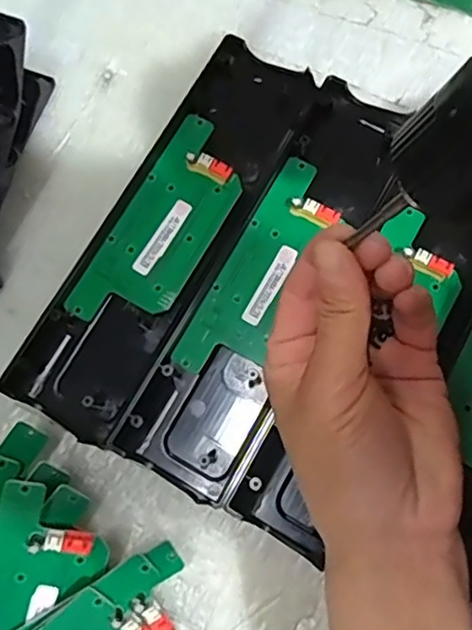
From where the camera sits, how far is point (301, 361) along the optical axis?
23.4cm

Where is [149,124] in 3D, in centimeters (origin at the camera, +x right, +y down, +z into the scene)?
(-5.5, -12.1, 37.1)

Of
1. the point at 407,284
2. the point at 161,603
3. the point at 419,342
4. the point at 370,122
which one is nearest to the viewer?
the point at 407,284

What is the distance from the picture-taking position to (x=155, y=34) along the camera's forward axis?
0.383 metres

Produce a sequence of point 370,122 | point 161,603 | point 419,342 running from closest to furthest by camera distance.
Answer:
point 419,342 < point 161,603 < point 370,122

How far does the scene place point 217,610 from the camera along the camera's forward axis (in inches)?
12.37

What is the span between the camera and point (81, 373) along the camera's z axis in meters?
0.341

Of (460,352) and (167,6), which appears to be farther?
(167,6)

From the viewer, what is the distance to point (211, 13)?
38.1cm

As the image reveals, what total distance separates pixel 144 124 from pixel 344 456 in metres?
0.259

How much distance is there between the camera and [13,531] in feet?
0.959

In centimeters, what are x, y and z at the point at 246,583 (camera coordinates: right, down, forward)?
(0.6, 13.9, 31.5)

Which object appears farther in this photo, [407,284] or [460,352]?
[460,352]

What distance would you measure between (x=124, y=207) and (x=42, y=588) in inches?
8.10

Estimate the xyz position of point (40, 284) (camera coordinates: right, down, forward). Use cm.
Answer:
(-11.5, -1.9, 35.6)

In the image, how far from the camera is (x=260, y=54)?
37.1cm

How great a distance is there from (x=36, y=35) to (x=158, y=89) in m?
0.092

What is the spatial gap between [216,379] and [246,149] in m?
0.141

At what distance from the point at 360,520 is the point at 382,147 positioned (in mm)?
236

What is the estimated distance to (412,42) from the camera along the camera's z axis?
36.6 centimetres

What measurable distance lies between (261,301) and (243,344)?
26 millimetres

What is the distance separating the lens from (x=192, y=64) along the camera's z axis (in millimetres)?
377

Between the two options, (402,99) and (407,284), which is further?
(402,99)
